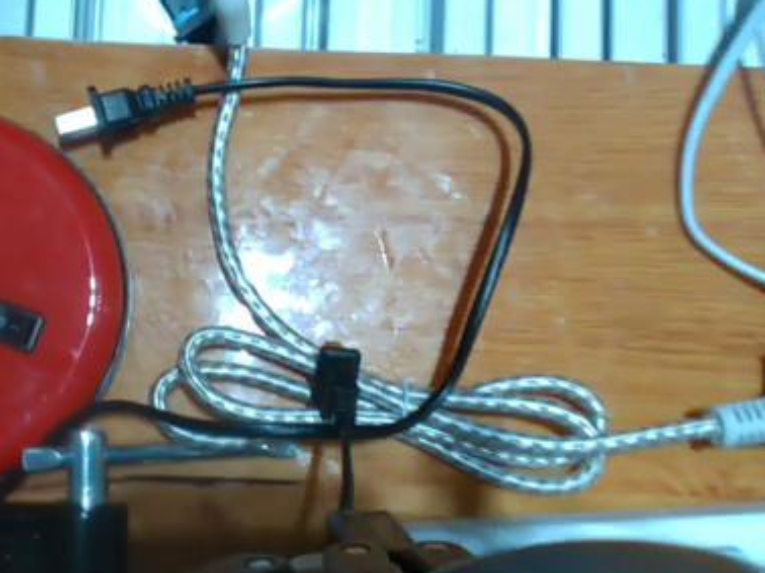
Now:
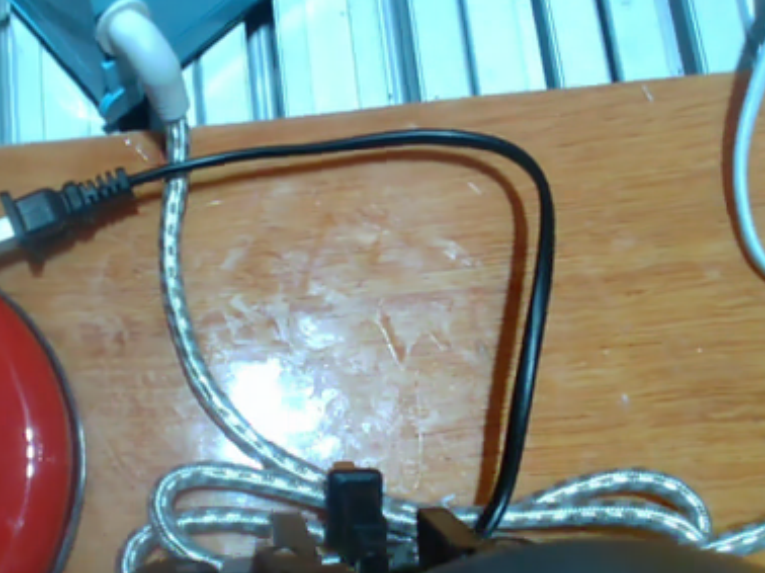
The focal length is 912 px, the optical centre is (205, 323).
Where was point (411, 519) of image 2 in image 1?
[378, 390]
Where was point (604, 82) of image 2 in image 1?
[596, 58]
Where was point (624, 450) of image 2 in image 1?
[552, 361]
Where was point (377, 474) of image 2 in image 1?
[357, 354]
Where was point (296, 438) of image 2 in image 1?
[298, 318]
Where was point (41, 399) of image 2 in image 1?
[103, 260]
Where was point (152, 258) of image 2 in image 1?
[202, 156]
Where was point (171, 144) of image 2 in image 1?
[231, 64]
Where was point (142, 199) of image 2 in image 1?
[200, 105]
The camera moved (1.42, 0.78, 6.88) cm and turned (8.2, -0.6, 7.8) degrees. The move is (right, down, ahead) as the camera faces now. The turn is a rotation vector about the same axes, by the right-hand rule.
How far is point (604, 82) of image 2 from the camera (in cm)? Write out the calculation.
Same point in image 1: (596, 58)
Lens distortion: small
With the camera's turn undone = (596, 58) rotated by (-8.2, 0.6, -7.8) degrees = (564, 145)
Disparity in y = 145 - 82 = 63 px
Pixels from centre = 145 - 323 = -178 px
Depth = (focal length * move down - pixels from centre * move ahead) / disparity = (912 * 0.78 - (-178) * 6.88) / 63 = (711.36 - (-1224.64)) / 63 = 1936 / 63 = 30.7 cm
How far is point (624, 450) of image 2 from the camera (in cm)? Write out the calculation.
Same point in image 1: (552, 361)
Lens distortion: small
With the camera's turn undone = (552, 361) rotated by (-8.2, 0.6, -7.8) degrees = (578, 444)
Disparity in x = 578 - 624 = -46 px
Pixels from centre = 578 - 205 = 373 px
Depth = (focal length * move right - pixels from centre * move ahead) / disparity = (912 * 1.42 - 373 * 6.88) / (-46) = (1295.04 - 2566.24) / (-46) = -1271.2 / (-46) = 27.6 cm
